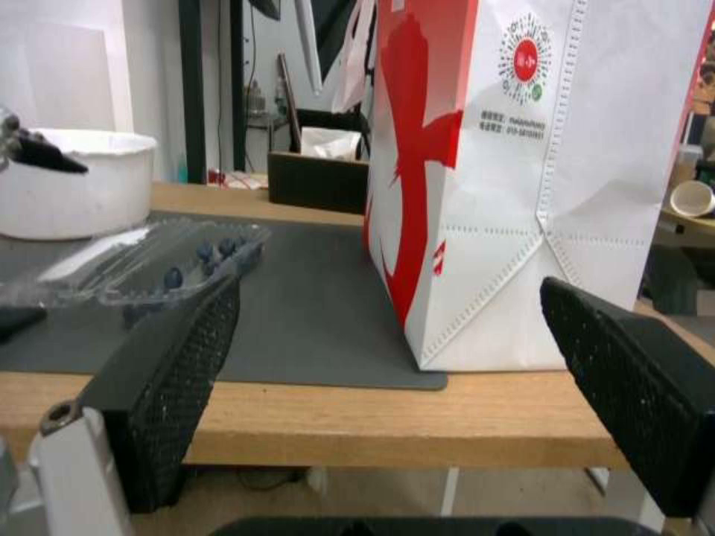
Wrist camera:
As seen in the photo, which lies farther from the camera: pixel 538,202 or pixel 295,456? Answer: Pixel 538,202 is the farther one.
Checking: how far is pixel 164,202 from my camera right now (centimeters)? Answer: Pixel 164,202 sits about 67.1 cm away.
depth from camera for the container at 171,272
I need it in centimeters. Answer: Approximately 39.2 cm.
